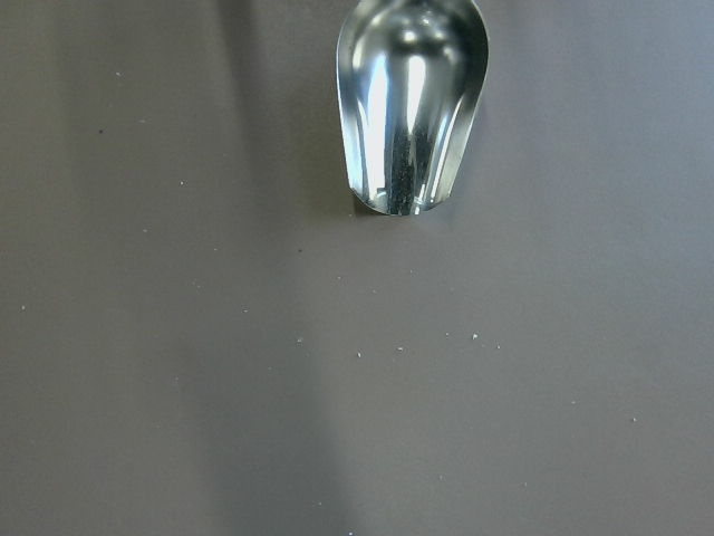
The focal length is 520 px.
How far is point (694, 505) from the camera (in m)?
0.347
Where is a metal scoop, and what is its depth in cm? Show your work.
Pixel: (413, 56)
Edges: (340, 107), (476, 107)
Size in pixels = 476 - 340 = 136 px
Real size ≈ 8.7 cm
Distance = focal length × real size / size in pixels = 520 × 8.7 / 136 = 33.3 cm
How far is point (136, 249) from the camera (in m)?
0.362
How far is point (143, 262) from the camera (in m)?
0.362
